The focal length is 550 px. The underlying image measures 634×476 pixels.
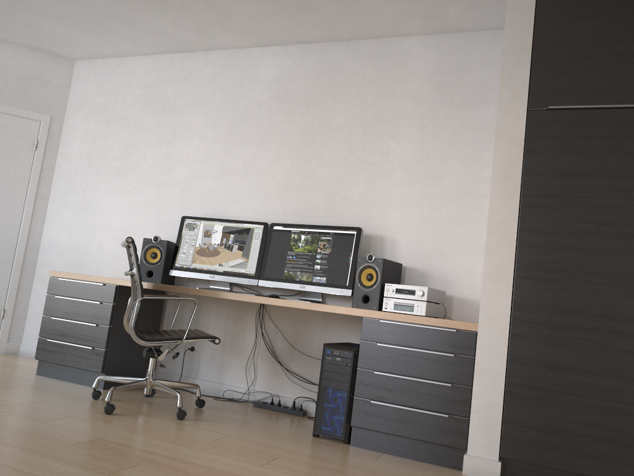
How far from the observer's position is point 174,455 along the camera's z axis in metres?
2.44

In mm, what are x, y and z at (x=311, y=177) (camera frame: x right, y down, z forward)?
(-38, -439, 3996)

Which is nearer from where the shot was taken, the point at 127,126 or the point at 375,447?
the point at 375,447

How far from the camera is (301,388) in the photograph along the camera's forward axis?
12.3ft

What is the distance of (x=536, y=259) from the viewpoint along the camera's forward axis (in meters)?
2.78

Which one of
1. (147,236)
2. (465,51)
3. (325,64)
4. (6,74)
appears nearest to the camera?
(465,51)

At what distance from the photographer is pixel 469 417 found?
2797 millimetres

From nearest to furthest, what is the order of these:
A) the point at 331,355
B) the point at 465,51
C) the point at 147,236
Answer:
the point at 331,355 → the point at 465,51 → the point at 147,236

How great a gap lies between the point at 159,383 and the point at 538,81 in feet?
9.00

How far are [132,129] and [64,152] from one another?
76cm

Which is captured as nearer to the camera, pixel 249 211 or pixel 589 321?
pixel 589 321

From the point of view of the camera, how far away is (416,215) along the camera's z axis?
12.0ft

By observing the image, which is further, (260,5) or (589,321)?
(260,5)

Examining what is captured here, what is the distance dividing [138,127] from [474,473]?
3682 mm

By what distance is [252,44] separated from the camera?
4.33 meters

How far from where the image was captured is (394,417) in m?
2.92

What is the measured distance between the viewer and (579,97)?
9.29 ft

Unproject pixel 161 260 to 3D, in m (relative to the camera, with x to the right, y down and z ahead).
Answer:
(-1.15, 0.16, 4.05)

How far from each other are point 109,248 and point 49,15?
1873 millimetres

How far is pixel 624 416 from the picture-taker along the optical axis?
253 centimetres

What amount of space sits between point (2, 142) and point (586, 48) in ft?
15.1

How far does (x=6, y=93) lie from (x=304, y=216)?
9.89 feet

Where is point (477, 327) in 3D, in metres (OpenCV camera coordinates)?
(0.83, 0.46, 2.84)
